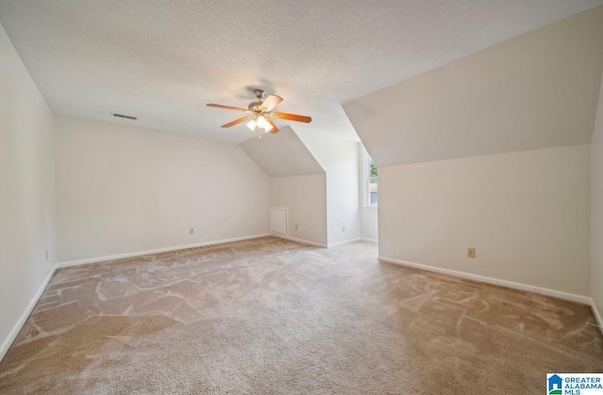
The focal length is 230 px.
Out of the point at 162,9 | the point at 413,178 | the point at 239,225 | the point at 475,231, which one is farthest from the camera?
the point at 239,225

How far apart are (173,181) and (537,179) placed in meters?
5.70

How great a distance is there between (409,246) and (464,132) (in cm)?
181

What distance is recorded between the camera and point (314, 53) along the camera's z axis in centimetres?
206

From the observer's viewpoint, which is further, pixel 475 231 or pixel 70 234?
pixel 70 234

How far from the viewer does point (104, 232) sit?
4.04m

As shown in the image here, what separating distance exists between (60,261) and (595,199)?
6840mm

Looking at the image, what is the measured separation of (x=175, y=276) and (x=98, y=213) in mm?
2073

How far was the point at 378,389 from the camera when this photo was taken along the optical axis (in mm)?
1370

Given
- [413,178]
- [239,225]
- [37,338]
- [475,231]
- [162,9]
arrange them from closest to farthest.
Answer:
[162,9] < [37,338] < [475,231] < [413,178] < [239,225]

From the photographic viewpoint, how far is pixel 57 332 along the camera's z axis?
198 cm

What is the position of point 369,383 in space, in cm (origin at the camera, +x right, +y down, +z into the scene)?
(42, 114, 142)

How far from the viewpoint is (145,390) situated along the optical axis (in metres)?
1.38

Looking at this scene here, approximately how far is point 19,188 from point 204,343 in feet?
7.27

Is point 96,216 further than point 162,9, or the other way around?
point 96,216

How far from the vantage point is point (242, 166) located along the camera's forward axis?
579cm

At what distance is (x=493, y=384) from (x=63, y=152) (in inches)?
228

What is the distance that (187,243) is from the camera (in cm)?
494

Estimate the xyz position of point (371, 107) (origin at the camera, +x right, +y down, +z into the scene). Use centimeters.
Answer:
(92, -118, 304)

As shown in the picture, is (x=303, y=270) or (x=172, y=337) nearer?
(x=172, y=337)

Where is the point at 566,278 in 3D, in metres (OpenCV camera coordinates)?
(2.81, 0.86, 2.46)

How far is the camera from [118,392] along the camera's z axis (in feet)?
4.52

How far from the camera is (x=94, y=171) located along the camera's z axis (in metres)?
3.94
